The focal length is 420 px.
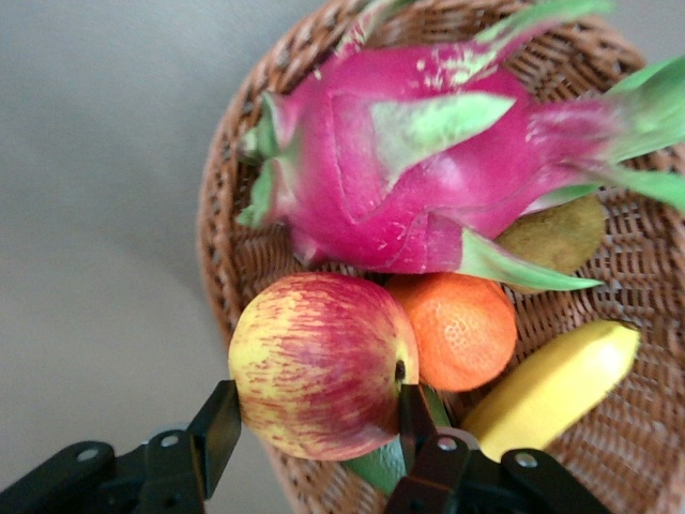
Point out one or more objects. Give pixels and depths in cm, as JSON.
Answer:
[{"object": "apple", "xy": [319, 365], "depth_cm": 13.2}]

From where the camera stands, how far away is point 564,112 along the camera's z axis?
151mm

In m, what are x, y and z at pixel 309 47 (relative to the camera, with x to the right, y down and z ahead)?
(-0.015, -0.092, 0.177)

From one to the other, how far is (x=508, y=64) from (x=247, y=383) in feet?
0.637

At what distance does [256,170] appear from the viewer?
190mm

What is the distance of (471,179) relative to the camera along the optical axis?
0.481 feet

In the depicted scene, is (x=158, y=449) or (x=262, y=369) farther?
(x=262, y=369)

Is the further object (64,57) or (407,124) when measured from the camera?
(64,57)

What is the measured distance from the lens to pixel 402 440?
0.457 ft

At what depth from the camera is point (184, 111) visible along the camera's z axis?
0.796 feet

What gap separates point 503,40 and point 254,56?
14.6 cm

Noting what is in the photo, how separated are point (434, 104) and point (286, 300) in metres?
0.081

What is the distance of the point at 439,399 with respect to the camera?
0.256 meters

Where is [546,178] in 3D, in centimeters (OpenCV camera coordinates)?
(7.8, -3.2, 16.1)

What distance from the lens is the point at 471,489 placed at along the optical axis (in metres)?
0.104

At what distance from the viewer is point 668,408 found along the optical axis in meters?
0.235

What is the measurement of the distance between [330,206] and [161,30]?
0.559ft

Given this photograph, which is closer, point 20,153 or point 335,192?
point 335,192
